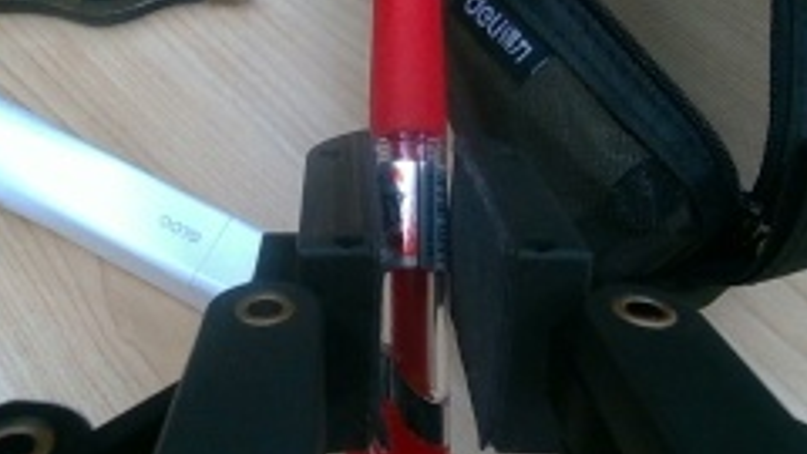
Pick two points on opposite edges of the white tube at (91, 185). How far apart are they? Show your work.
Real span ≈ 2.1 cm
Edges: (68, 233), (107, 155)
Apparent span = √((107 - 68)² + (233 - 155)²) = 87 px
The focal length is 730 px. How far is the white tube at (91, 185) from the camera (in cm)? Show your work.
Distance from the camera = focal length · real span / apparent span = 730 · 2.1 / 87 = 17.6 cm
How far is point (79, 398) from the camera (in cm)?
16.4
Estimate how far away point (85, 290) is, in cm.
17.8
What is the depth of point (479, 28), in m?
0.149
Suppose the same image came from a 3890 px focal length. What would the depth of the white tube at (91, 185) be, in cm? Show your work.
Distance from the camera = focal length · real span / apparent span = 3890 · 2.1 / 87 = 93.9 cm
